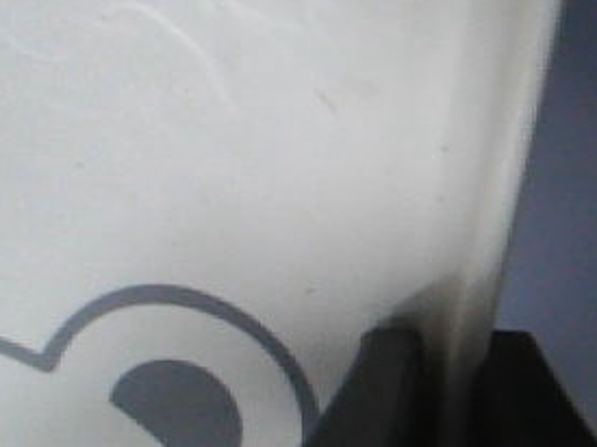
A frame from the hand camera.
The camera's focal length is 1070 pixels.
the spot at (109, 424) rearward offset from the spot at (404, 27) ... 2.7 cm
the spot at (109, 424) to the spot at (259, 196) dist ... 3.6 cm
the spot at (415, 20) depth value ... 11.3 cm
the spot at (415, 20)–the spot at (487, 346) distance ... 3.5 cm
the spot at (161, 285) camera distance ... 13.3 cm
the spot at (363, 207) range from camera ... 12.3 cm
